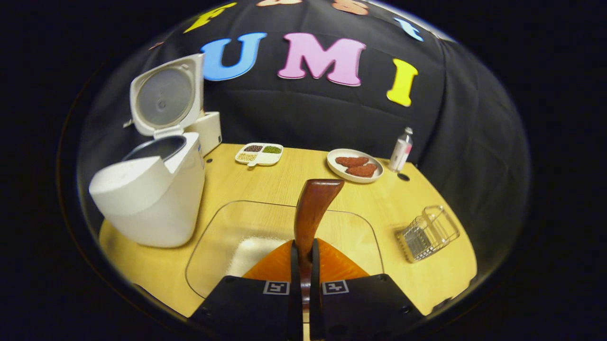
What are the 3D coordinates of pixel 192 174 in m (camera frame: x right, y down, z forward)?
(-0.211, 0.002, 0.232)

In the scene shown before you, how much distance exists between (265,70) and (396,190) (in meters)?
0.720

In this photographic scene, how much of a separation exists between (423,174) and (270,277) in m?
1.056

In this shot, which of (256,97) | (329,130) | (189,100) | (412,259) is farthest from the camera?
(329,130)

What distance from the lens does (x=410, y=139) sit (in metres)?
0.443

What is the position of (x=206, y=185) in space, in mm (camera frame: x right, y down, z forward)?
(-266, 38, 354)

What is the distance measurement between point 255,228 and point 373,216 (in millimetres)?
263

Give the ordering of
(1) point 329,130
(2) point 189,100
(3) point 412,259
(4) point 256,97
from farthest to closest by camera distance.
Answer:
(1) point 329,130, (4) point 256,97, (2) point 189,100, (3) point 412,259

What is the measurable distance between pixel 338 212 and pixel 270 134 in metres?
0.517

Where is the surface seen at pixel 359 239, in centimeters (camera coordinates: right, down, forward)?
(11.0, 14.7, 25.9)

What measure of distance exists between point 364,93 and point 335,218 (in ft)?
2.028

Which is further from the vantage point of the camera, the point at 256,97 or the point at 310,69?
the point at 256,97

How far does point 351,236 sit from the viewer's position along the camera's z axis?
0.267 metres

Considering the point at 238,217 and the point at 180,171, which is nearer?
the point at 180,171

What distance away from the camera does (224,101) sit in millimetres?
542

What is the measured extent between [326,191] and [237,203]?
279 millimetres

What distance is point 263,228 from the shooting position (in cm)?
27.1

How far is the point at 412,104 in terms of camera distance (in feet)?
1.873

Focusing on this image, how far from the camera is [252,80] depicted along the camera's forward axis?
1.665 ft

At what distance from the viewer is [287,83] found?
0.533 metres

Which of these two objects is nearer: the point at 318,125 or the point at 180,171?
the point at 180,171

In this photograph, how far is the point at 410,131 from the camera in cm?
43.0

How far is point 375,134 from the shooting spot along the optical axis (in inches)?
26.67
